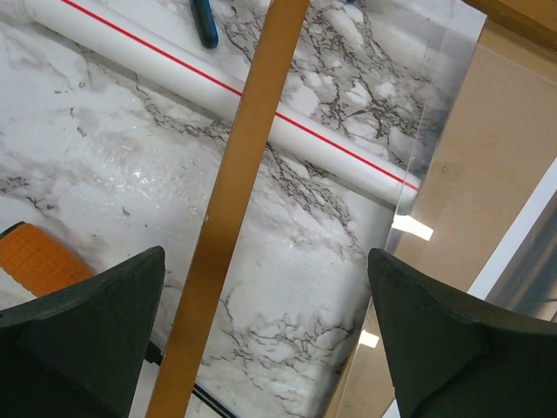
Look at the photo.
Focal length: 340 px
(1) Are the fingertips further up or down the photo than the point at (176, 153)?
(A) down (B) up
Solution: (A) down
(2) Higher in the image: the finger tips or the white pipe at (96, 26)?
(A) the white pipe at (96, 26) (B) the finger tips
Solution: (A) the white pipe at (96, 26)
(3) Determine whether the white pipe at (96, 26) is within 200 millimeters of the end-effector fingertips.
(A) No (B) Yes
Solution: (B) Yes
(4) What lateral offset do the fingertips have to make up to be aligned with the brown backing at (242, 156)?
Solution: left by 14 millimeters
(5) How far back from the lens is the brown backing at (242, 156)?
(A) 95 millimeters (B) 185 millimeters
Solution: (B) 185 millimeters
